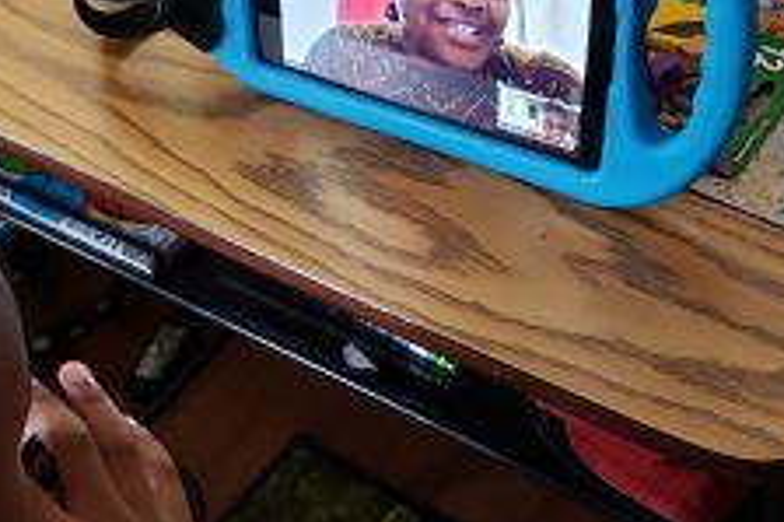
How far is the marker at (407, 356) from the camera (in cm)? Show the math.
Edges: (339, 339), (456, 381)
Physical span across the line of sight ≈ 7.1 cm
Span in the image = √((456 - 339)² + (381 - 339)²) = 124 px
Focal length ≈ 1720 px
Distance = focal length · physical span / span in the image = 1720 · 7.1 / 124 = 98.5 cm
